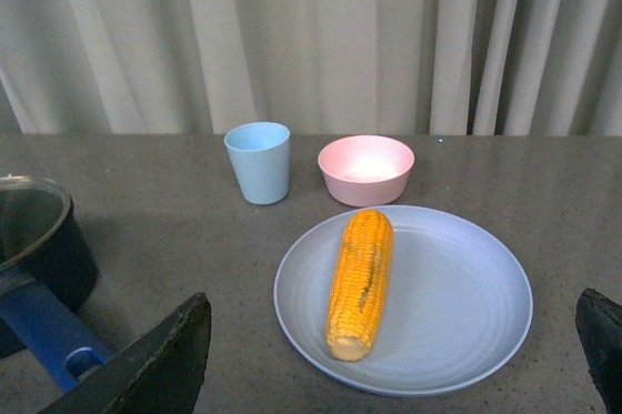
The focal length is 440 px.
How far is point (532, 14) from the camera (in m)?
0.599
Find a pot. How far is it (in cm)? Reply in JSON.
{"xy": [48, 265], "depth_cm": 37.0}
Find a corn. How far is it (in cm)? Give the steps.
Position in the image: (361, 279)
Edges: (334, 280), (386, 289)
Size in the image = √((386 − 334)² + (289 − 280)²) = 53 px
True size ≈ 4.5 cm
Distance from the camera = focal length × true size / size in the image = 440 × 4.5 / 53 = 37.4 cm
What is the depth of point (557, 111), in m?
0.697
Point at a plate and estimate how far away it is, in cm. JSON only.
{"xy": [458, 315], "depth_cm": 39.2}
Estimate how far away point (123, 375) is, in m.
0.071
